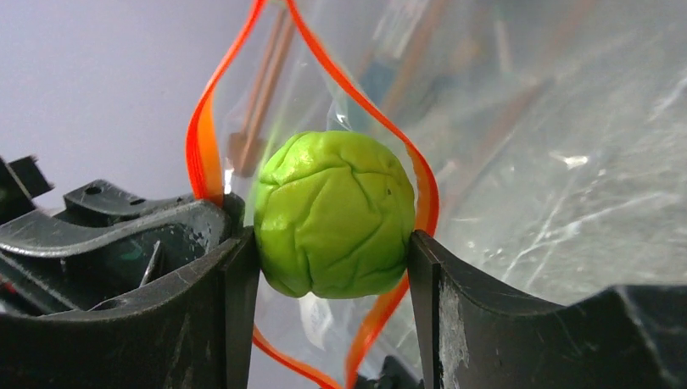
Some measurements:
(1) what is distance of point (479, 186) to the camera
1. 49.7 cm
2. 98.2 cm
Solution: 1. 49.7 cm
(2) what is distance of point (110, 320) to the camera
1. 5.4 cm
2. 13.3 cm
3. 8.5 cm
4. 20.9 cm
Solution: 1. 5.4 cm
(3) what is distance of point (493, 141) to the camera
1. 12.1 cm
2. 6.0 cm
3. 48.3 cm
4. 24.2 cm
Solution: 3. 48.3 cm
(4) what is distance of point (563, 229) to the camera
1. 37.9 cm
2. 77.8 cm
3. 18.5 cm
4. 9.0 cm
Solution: 1. 37.9 cm
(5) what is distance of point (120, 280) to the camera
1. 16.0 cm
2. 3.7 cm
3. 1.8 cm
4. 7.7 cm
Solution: 1. 16.0 cm
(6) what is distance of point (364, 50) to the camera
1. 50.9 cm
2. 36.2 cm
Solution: 1. 50.9 cm
